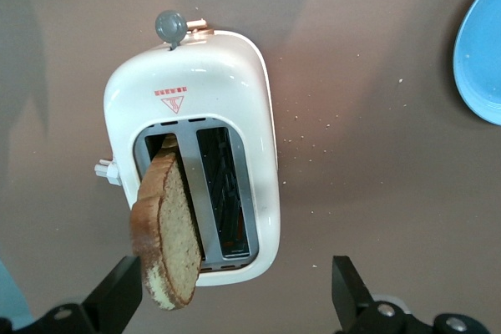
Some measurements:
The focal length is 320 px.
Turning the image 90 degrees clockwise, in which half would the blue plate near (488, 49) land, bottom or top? bottom
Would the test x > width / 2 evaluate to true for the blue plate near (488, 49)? yes
